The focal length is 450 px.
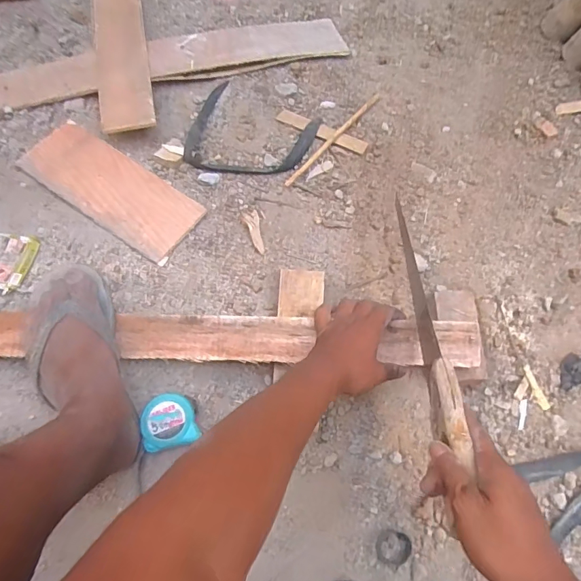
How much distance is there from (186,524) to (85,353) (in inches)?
12.84

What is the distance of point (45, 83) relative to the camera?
0.777 meters

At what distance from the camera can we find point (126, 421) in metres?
0.517

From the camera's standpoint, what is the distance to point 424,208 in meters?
0.703

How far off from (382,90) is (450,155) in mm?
179

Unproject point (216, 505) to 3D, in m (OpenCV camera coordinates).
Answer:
(-0.040, 0.115, 0.244)

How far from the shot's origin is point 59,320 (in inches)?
20.44

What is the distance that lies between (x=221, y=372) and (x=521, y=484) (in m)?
0.380

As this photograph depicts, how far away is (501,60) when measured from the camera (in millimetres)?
813

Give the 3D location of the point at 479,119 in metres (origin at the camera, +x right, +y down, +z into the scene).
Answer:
(0.327, -0.296, 0.764)

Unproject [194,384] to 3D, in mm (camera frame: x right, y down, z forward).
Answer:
(-126, 124, 600)

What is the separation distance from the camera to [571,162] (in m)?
0.734

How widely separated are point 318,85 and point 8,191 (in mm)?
540

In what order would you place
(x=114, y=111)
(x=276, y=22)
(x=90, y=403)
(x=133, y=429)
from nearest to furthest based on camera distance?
(x=90, y=403) < (x=133, y=429) < (x=114, y=111) < (x=276, y=22)

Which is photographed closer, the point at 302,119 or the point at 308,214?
the point at 308,214

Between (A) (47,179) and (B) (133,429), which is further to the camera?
(A) (47,179)

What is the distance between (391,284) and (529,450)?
0.921 feet

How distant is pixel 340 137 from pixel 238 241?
25.0cm

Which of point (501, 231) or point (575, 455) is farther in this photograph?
point (501, 231)

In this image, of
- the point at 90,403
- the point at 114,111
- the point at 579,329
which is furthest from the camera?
the point at 114,111

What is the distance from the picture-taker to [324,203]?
2.306 ft

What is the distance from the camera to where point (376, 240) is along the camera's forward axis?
0.688 metres

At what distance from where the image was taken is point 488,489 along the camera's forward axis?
1.133 feet
